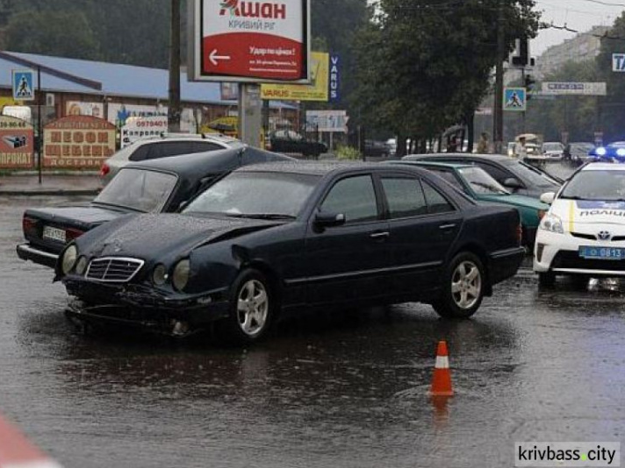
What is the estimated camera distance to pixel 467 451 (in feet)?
19.4

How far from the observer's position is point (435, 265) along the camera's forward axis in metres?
10.3

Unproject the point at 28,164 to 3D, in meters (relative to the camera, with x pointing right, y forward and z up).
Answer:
(-9.76, 39.34, 2.40)

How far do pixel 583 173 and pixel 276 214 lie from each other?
6.20 m

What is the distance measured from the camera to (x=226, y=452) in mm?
5745

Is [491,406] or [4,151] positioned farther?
[4,151]

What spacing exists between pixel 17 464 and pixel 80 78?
64.8m

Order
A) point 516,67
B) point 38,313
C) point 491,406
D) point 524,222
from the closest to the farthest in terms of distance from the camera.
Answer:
1. point 491,406
2. point 38,313
3. point 524,222
4. point 516,67

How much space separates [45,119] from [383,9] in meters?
25.3

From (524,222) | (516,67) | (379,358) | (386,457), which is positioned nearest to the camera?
(386,457)

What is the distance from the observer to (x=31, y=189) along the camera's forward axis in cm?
3075

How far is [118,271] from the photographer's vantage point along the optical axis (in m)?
8.59

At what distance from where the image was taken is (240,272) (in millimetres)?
8630

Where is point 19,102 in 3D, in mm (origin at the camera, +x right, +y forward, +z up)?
(-15617, 61042, 7001)

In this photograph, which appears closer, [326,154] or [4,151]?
[4,151]

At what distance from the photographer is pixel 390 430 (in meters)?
6.30

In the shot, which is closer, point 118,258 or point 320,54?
point 118,258

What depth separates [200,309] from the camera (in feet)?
27.4

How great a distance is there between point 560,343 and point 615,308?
2275 mm

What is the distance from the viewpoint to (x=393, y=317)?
10697mm

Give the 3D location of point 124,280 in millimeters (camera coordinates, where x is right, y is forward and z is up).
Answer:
(-1400, 8508, -343)

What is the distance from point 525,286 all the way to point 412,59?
102 feet

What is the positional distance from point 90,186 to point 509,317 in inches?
958
